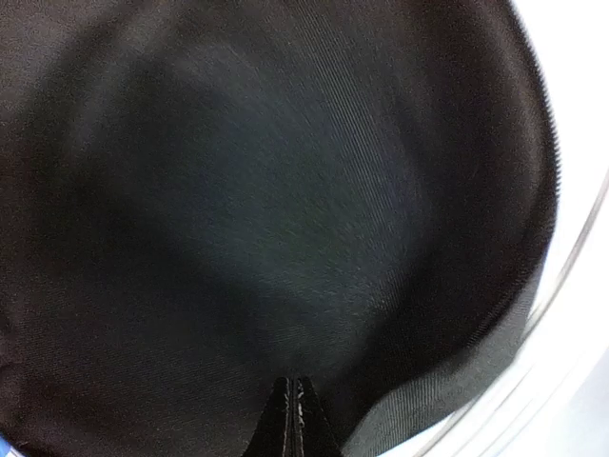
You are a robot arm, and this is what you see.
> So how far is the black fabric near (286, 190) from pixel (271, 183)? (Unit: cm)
0.6 cm
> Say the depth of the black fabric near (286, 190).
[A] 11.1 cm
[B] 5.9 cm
A
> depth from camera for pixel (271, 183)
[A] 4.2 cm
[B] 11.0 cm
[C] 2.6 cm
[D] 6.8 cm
B
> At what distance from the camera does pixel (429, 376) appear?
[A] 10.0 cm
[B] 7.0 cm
A
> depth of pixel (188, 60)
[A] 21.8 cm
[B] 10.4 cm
B
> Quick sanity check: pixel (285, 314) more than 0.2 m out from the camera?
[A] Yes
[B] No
B
